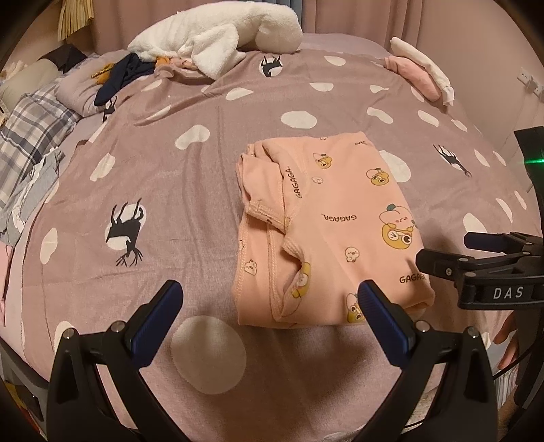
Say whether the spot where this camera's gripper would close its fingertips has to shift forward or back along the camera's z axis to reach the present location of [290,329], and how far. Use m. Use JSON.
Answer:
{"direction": "forward", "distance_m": 0.025}

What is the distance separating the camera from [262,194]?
17.2 centimetres

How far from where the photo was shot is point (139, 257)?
0.194 m

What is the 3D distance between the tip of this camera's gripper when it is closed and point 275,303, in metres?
0.022

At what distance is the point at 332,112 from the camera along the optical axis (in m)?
0.360

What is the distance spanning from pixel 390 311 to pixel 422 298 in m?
0.114

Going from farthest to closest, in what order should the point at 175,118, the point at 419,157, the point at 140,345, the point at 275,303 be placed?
the point at 175,118, the point at 419,157, the point at 275,303, the point at 140,345

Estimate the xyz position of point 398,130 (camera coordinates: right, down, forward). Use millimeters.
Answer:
(260, -190, 338)

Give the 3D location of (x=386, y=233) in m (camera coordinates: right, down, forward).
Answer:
(0.104, 0.009, 0.169)

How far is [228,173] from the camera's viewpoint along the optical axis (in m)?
0.259

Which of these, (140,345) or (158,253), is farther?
(158,253)

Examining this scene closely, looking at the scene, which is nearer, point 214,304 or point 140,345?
point 140,345

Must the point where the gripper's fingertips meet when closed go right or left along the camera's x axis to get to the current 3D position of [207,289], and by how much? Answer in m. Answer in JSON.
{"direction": "left", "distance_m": 0.057}

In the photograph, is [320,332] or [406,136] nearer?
[320,332]

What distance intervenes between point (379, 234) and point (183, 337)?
7.69 inches

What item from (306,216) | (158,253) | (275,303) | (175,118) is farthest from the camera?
(175,118)

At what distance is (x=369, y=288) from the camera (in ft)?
0.313

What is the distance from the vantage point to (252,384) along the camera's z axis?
13.0 centimetres

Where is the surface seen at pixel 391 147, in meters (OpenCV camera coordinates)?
(0.207, -0.132, 0.303)

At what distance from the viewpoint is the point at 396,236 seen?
0.541ft

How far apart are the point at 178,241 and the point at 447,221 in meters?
0.350

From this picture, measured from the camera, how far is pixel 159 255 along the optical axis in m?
0.194

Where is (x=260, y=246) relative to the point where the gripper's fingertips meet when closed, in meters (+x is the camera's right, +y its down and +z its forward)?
(-0.008, -0.017, 0.032)

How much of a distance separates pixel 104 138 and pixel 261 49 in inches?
19.76

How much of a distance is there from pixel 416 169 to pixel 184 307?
1.223ft

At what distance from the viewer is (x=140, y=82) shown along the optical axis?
1.384ft

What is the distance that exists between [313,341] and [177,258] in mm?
150
